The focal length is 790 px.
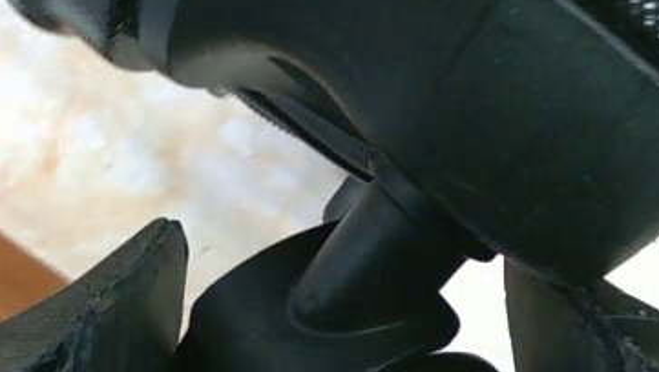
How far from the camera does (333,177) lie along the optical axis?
12.87 inches

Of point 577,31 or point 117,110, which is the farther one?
point 117,110

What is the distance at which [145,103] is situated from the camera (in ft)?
1.120

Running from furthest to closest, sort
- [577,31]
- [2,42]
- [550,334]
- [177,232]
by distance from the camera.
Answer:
[2,42]
[177,232]
[550,334]
[577,31]

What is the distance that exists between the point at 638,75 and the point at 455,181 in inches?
0.91

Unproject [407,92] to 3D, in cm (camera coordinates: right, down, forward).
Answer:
(0.9, -1.0, 8.6)

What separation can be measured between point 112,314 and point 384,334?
0.041 m

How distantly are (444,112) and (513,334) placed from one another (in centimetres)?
7.1

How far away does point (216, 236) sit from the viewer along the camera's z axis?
34.7 centimetres

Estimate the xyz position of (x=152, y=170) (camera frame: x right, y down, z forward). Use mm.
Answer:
(-77, -7, 347)

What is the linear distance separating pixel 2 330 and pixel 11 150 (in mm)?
290

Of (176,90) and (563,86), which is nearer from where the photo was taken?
(563,86)

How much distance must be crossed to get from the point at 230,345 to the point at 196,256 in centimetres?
22.9

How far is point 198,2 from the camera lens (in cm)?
9.3

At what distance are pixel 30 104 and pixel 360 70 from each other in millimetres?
303

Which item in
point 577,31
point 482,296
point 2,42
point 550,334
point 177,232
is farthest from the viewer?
point 2,42

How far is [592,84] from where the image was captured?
77mm

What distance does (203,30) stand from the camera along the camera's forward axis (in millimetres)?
95

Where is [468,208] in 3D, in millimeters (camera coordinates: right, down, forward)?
(16, 2, 90)

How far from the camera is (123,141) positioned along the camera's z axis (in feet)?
1.140

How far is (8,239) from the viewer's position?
1.224 feet

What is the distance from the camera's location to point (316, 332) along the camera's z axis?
0.401 feet

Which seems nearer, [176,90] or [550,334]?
[550,334]
